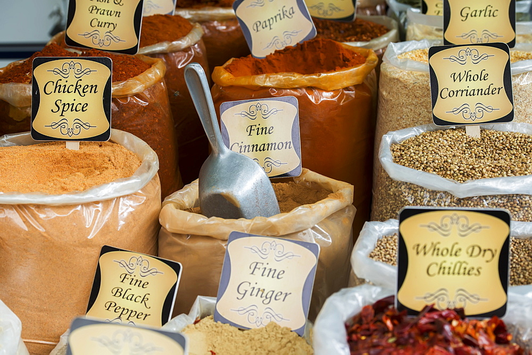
Range to the spot at pixel x=287, y=184? roughly 133 centimetres
How far away does the heap of spice at x=298, y=59 sit from the point where this was shot? roughly 143 centimetres
For this image, determine the depth of the plastic bag of spice at x=319, y=106. roughly 131 centimetres
What distance separates the metal scoop at x=227, y=166 from the camera? roughly 118 centimetres
Looking at this photo, what's the depth of the clear plastic bag at x=291, y=225? roughly 112 centimetres
How far is the heap of spice at x=298, y=59 to the scoop handle at x=204, y=105? roughly 33 centimetres
Based on this photo, what's the distance between the plastic bag of spice at x=319, y=106 and the spot at pixel x=183, y=117? roughly 33 centimetres
Estimate how far from the lens the scoop handle at x=204, y=105 is. roughly 116 centimetres
